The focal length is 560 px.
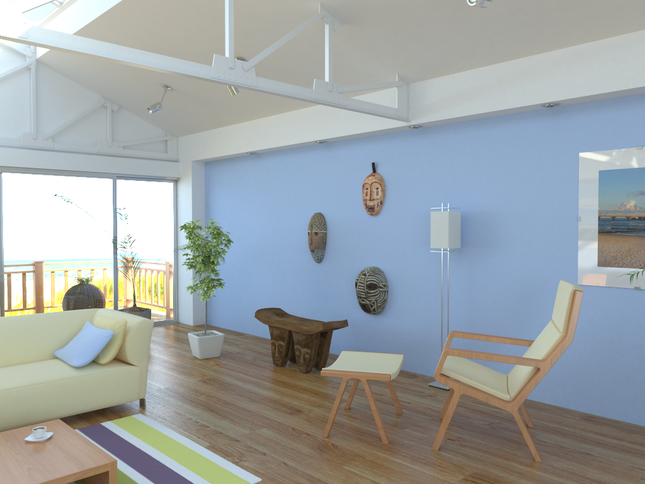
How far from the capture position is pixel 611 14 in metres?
3.43

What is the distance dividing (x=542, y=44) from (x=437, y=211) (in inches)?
61.9

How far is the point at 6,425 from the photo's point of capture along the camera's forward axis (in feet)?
11.3

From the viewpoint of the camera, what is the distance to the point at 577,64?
378 centimetres

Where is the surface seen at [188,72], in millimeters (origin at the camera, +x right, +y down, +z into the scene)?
(-801, -1012, 3343)

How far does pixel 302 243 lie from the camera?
6.16 meters

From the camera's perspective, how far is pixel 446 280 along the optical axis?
481 cm

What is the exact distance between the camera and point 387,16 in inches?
158

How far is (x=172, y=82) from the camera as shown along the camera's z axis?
6023 millimetres

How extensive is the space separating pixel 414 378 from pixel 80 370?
269cm

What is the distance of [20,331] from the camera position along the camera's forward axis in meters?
4.13

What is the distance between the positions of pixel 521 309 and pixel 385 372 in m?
1.43

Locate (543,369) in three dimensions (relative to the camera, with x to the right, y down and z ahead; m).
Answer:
(1.24, 0.72, 3.13)

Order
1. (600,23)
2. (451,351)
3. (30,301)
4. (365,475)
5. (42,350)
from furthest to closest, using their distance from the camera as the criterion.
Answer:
(30,301) → (42,350) → (600,23) → (451,351) → (365,475)

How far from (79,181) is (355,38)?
411 centimetres

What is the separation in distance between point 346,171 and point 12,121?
3.85m

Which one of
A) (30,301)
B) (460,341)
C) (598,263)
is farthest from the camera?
(30,301)

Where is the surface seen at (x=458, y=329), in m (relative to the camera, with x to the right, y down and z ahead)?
(1.15, 0.74, 4.73)

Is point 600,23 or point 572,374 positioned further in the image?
point 572,374

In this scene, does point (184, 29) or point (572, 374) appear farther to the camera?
point (184, 29)

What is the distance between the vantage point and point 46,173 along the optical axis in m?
6.52

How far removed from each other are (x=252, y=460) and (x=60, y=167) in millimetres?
4819
